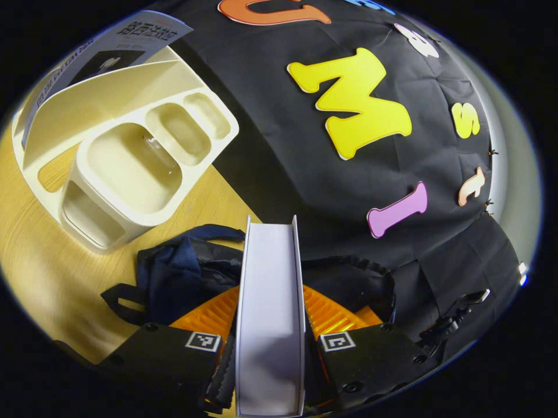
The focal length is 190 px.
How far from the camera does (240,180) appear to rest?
0.537 meters

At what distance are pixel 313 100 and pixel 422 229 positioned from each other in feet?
2.377

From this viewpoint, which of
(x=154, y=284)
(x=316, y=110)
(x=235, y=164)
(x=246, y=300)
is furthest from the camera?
(x=235, y=164)

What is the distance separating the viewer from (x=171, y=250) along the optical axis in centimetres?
22.2

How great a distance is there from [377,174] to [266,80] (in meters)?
0.456

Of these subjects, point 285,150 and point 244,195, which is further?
point 244,195

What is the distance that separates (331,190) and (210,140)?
1.410ft

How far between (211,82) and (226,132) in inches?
10.70

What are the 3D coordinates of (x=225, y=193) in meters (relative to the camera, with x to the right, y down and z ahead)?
(-0.152, -0.052, 0.502)

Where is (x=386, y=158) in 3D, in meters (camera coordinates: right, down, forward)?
(0.346, -0.183, 0.496)

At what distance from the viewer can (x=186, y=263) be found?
0.218 metres

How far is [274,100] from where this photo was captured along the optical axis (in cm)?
39.2

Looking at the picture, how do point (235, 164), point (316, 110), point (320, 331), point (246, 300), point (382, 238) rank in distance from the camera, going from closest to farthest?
point (320, 331) < point (246, 300) < point (316, 110) < point (235, 164) < point (382, 238)

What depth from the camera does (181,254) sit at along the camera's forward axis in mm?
219

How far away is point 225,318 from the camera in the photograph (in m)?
0.085

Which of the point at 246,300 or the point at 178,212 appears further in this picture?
the point at 178,212

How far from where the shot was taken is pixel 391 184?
0.543 m

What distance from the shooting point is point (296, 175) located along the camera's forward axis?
1.723 ft

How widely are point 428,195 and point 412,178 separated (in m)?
0.134

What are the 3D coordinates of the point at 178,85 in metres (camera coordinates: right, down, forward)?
(-0.151, -0.216, 0.185)

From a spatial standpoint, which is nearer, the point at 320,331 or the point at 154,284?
the point at 320,331

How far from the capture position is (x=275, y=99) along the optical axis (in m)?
0.392

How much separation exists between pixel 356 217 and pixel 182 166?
0.590 meters
